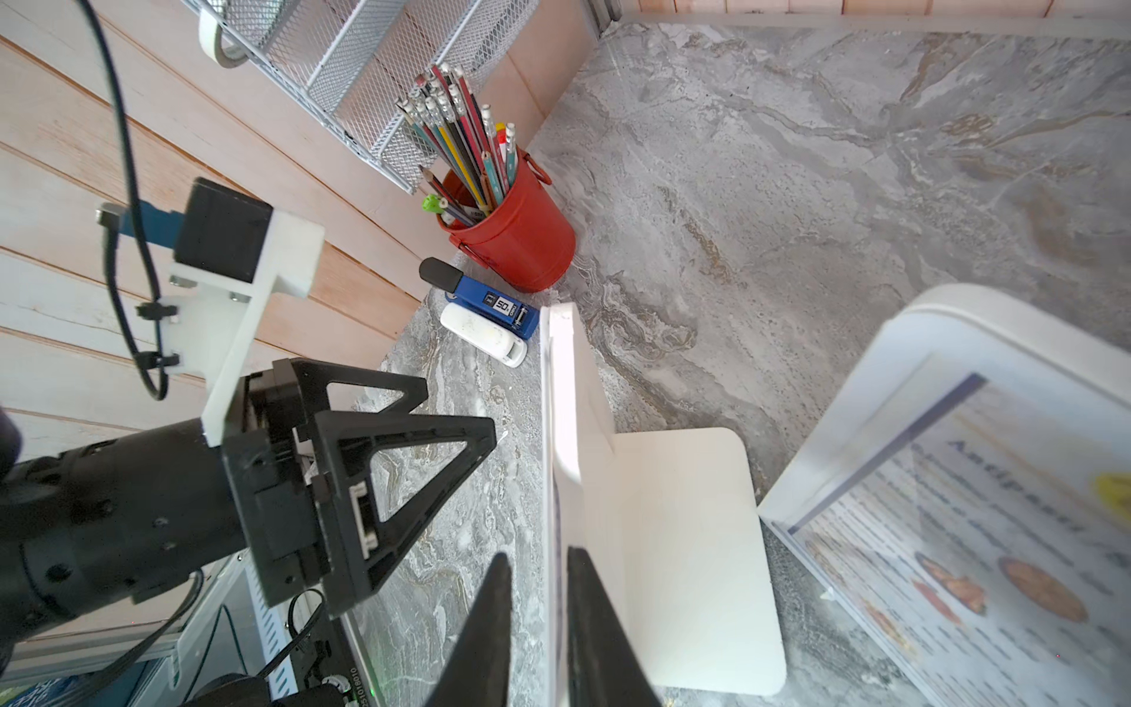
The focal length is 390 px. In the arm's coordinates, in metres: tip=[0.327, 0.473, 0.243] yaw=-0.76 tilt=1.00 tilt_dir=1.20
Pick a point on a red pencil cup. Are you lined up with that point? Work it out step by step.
Red pencil cup: at (520, 241)
Where the gripper would land if lowered vertically: (563, 577)
Gap right in the picture ≈ -0.120 m
Gap up in the picture ≈ 0.244 m
Picture right, in the arm's axes = (cos(yaw), sin(yaw)) = (cos(-0.76), sin(-0.76)) = (0.725, -0.689)
Picture up, in the arm's axes = (-sin(yaw), cos(yaw)) = (0.689, 0.725)
Move = gap right × picture right + gap up × picture up = -0.120 × (0.725, -0.689) + 0.244 × (0.689, 0.725) = (0.081, 0.260) m
Goal = tip + move = (0.327, 0.473) + (0.081, 0.260) = (0.408, 0.733) m
Length of the move = √(0.081² + 0.260²) = 0.272 m
Lined up (within 0.02 m)? 0.272 ≥ 0.02, so no
